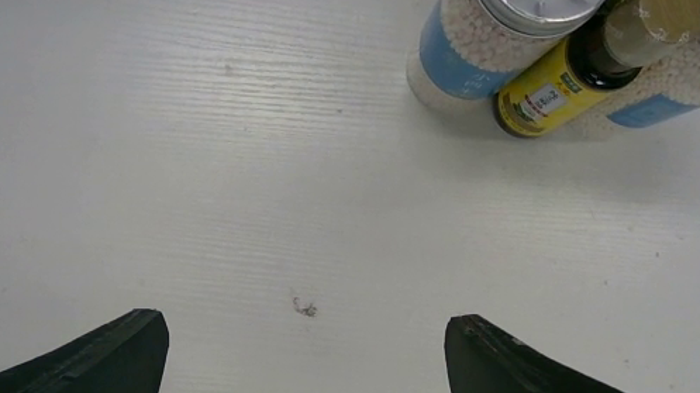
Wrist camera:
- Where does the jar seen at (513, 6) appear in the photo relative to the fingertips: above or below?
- Above
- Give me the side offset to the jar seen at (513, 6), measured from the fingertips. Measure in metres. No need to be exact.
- Right: 0.08 meters
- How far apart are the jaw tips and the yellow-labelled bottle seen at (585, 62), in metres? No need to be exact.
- 0.19 meters
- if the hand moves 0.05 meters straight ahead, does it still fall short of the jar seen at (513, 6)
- Yes
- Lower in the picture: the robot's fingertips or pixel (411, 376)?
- Pixel (411, 376)
